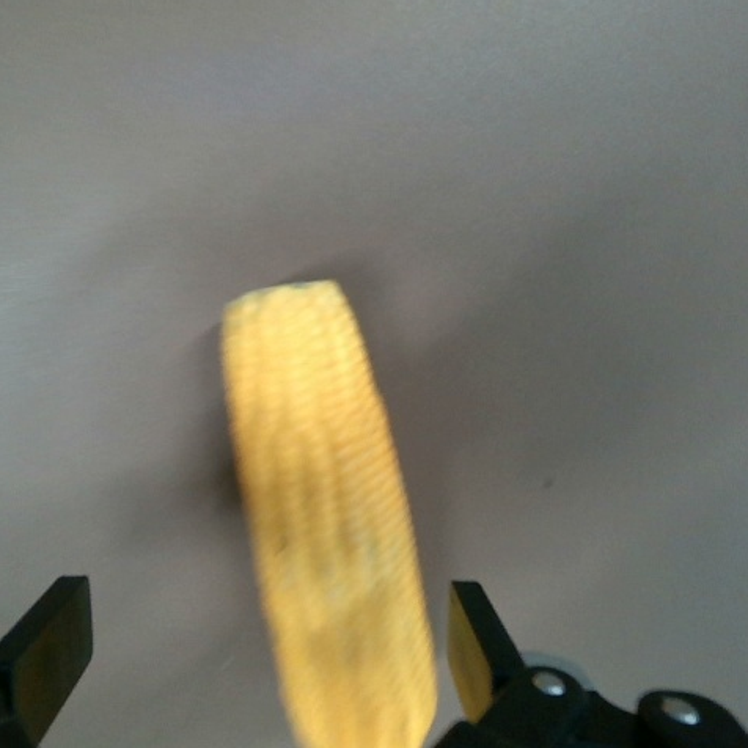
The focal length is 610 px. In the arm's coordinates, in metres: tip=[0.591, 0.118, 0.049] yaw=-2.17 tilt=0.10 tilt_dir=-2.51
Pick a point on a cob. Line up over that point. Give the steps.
Cob: at (327, 530)
Where the gripper would land: (272, 565)
Error right in the picture ≈ 0.016 m
Error up in the picture ≈ 0.012 m
Picture right, in the arm's axes = (cos(yaw), sin(yaw)) = (cos(-2.17), sin(-2.17)) = (-0.564, -0.826)
Picture up, in the arm's axes = (-sin(yaw), cos(yaw)) = (0.826, -0.564)
Move = error right × picture right + error up × picture up = 0.016 × (-0.564, -0.826) + 0.012 × (0.826, -0.564) = (0.001, -0.020) m
New position = tip + move = (0.591, 0.118) + (0.001, -0.020) = (0.592, 0.098) m
Length of the move = √(0.001² + (-0.020)²) = 0.02002 m
Lined up to begin with (within 0.02 m)? 0.02002 ≥ 0.02, so no
